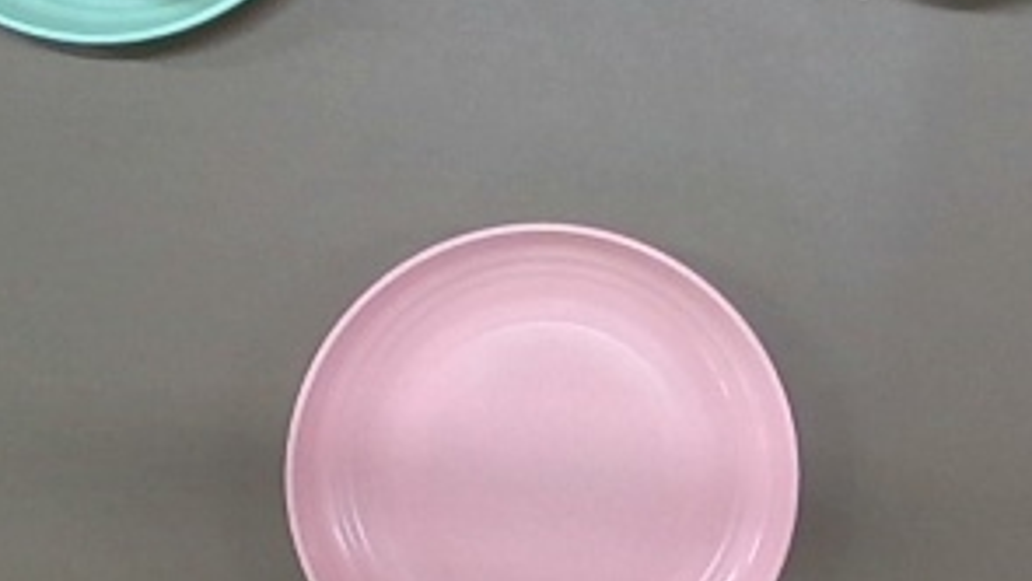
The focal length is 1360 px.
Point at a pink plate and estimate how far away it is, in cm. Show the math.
Pixel: (543, 442)
Endpoints: (288, 476), (795, 476)
Span in pixels = 795 - 288 = 507 px
Real span ~ 19.7 cm
Distance = focal length * real span / span in pixels = 1360 * 19.7 / 507 = 52.8 cm
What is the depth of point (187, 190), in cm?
53.9
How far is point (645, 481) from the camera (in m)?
0.55
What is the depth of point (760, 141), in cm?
54.2
